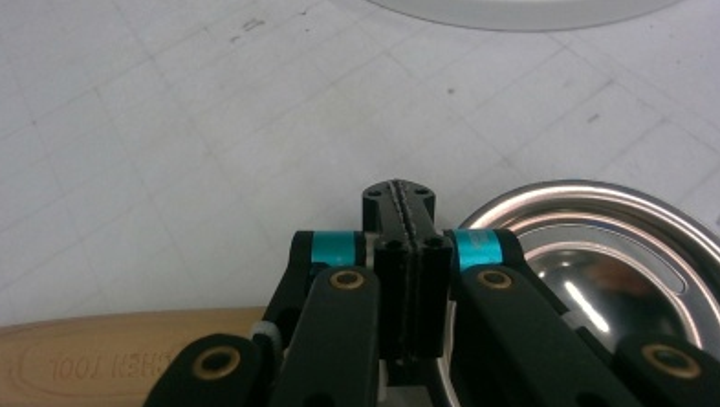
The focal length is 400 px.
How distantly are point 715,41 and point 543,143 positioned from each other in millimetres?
72

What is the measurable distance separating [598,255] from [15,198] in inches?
6.85

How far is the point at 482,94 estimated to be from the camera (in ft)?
0.426

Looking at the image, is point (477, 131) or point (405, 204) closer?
point (405, 204)

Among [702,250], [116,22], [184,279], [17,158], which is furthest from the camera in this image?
[116,22]

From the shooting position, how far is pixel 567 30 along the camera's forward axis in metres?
0.140

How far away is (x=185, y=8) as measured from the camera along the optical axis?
0.163 metres

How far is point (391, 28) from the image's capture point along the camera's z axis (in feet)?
0.483

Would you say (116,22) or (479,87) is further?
(116,22)

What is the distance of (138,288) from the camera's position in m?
0.112

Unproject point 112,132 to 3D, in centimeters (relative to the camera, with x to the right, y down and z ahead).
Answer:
(-8.7, -2.5, 13.8)

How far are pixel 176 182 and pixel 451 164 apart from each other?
0.087 metres

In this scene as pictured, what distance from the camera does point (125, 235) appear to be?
0.120 meters

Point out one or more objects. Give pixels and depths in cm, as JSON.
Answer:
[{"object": "round steel bowl", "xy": [607, 257], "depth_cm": 9.0}]

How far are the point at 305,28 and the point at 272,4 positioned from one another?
2.1 centimetres

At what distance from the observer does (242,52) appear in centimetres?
14.8

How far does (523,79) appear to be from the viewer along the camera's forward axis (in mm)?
131

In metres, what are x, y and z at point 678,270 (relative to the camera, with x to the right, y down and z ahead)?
(0.068, 0.014, 0.086)
